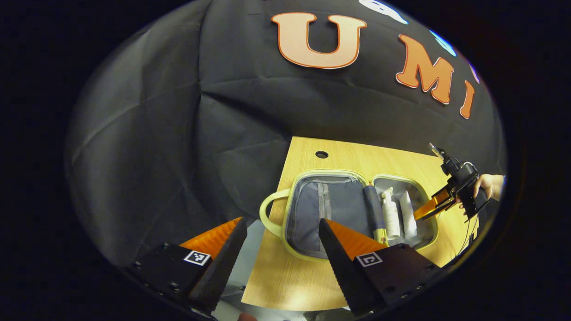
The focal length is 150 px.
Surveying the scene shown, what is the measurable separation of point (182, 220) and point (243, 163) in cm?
49.0

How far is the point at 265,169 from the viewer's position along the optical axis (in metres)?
0.862

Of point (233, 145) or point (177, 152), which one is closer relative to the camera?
point (177, 152)

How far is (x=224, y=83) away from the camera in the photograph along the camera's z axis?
0.531 metres

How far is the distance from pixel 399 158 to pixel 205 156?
40.20 inches

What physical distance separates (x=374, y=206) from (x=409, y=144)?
592mm

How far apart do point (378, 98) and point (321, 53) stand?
316mm

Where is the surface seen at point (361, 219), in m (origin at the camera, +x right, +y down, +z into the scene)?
(0.198, 0.172, 0.318)

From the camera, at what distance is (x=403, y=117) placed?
49.8cm

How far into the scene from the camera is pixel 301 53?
1.329ft

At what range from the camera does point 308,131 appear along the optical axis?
73.2 centimetres

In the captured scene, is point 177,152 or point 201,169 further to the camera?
point 201,169

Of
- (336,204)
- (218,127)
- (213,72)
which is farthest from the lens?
(218,127)

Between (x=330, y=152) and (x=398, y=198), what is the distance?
0.389 metres

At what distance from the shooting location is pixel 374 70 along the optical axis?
15.13 inches

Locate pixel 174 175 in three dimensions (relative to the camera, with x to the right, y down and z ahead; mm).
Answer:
(-472, 73, 495)

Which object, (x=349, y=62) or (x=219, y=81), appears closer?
(x=349, y=62)

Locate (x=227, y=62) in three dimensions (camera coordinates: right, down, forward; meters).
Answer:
(-0.240, -0.465, 0.453)

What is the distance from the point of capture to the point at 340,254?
80 millimetres

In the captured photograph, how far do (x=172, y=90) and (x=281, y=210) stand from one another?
2.098 feet

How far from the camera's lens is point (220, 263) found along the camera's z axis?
0.066m

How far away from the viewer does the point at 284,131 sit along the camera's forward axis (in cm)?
75.7

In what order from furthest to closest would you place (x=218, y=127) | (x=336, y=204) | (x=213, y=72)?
(x=218, y=127)
(x=213, y=72)
(x=336, y=204)
